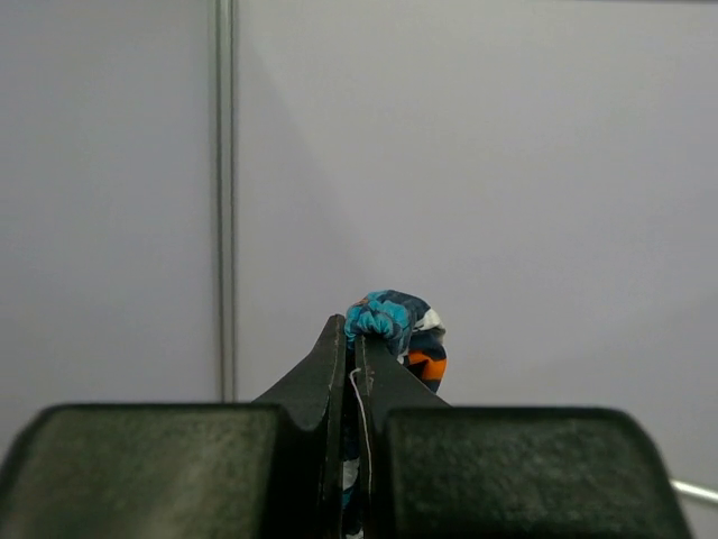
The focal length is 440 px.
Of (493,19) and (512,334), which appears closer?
(493,19)

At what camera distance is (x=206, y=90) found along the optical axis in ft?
2.067

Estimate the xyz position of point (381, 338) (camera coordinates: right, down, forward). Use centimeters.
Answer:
(0.6, 1.9, 12.6)

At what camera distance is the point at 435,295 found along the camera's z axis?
66.7 centimetres

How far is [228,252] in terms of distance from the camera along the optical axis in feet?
2.363

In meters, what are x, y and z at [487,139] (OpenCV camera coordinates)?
(0.168, -0.177, 0.576)

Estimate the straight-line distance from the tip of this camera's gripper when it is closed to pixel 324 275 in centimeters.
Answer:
55.6

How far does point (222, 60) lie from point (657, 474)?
0.699 meters

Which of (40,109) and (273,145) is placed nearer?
(40,109)

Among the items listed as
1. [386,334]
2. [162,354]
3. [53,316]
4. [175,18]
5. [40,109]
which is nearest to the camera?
[386,334]

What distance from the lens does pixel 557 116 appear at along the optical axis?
0.546 meters

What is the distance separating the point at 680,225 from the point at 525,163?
209 millimetres

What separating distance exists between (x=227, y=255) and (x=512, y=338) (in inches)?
18.60

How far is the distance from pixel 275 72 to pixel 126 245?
0.314 meters

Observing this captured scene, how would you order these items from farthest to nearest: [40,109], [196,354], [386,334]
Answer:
1. [196,354]
2. [40,109]
3. [386,334]

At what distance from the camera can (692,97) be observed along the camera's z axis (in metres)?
0.504

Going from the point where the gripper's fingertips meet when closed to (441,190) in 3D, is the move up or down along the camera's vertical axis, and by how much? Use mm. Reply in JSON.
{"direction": "up", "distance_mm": 136}

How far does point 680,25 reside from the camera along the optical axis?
0.487 m

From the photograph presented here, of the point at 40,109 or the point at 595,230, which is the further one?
the point at 595,230

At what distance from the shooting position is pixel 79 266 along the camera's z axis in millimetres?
529

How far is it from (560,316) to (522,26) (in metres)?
0.390

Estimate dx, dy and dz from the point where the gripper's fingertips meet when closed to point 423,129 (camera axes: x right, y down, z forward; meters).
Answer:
(0.087, -0.214, 0.443)

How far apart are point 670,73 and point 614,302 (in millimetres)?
291

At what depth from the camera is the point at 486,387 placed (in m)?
0.700

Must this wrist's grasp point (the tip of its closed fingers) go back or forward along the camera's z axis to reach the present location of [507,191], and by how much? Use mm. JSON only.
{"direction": "forward", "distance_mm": 441}

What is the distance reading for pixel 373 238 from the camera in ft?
2.171

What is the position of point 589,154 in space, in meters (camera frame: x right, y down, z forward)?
(0.291, -0.151, 0.551)
